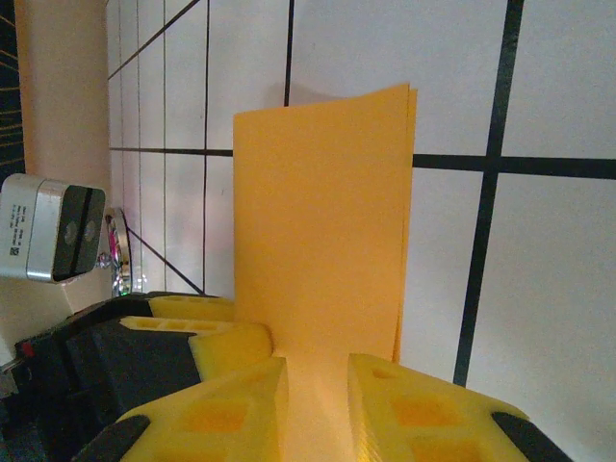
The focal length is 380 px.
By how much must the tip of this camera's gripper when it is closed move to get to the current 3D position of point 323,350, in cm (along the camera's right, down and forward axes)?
(0.5, 1.3, 6.1)

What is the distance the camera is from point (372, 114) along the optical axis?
4.96 inches

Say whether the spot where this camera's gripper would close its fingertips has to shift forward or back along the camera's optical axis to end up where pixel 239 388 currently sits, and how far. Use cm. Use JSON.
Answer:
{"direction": "back", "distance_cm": 2.0}

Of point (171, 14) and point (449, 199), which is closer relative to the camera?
point (449, 199)

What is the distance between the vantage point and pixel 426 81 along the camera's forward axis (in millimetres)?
109

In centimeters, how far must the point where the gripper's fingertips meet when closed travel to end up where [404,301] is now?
4.2

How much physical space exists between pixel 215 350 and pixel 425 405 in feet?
0.319

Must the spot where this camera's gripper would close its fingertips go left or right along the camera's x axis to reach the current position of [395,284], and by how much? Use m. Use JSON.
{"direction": "right", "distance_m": 0.026}

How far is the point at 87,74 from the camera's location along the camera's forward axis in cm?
59.5

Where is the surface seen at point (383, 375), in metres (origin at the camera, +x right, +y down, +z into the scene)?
(0.016, 0.029, 0.078)

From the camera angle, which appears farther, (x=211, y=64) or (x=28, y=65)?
(x=28, y=65)

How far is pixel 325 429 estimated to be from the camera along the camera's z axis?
0.159m

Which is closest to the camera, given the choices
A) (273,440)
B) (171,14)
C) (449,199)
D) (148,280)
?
(273,440)

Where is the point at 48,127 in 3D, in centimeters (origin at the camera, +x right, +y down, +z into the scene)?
(-40.2, -16.7, 58.3)

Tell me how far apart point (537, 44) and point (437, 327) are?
76 millimetres

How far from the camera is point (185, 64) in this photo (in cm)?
27.7

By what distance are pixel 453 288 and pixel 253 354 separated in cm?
9.4

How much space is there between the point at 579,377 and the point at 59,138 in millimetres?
706

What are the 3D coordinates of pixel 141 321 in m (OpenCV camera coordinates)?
(-0.070, 0.036, 0.158)

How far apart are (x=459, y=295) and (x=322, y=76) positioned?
97 millimetres

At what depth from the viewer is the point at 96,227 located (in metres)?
0.191

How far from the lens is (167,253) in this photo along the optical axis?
1.121 feet

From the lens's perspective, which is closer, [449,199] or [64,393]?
[449,199]

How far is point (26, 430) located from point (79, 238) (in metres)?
0.079

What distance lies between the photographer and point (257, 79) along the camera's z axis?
190 millimetres

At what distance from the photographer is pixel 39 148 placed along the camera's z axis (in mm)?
583

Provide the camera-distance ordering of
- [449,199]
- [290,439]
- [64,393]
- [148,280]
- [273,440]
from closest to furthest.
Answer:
[273,440] → [449,199] → [64,393] → [290,439] → [148,280]
